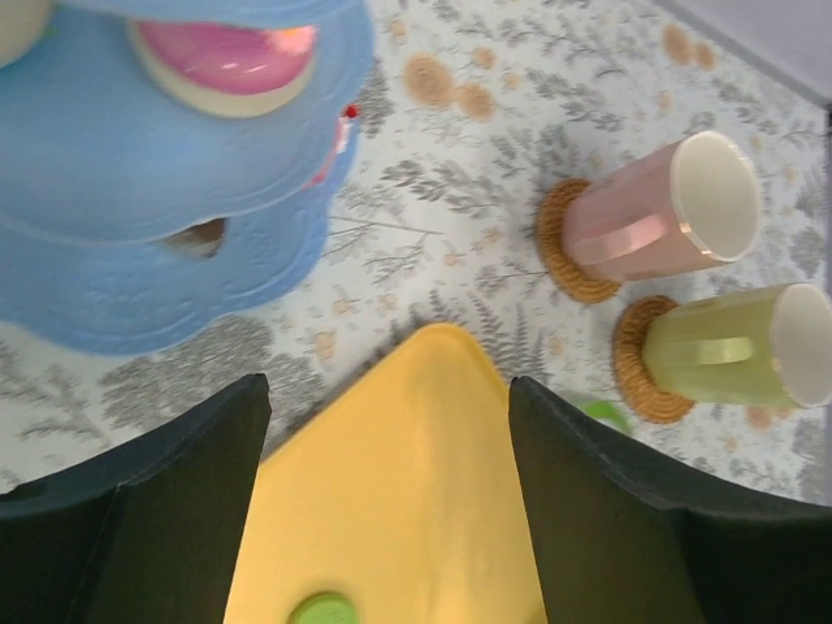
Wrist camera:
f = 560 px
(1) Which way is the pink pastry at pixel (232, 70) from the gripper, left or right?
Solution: left
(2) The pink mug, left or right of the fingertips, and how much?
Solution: right 157 millimeters
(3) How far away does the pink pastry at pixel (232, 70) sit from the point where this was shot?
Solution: 197 millimeters
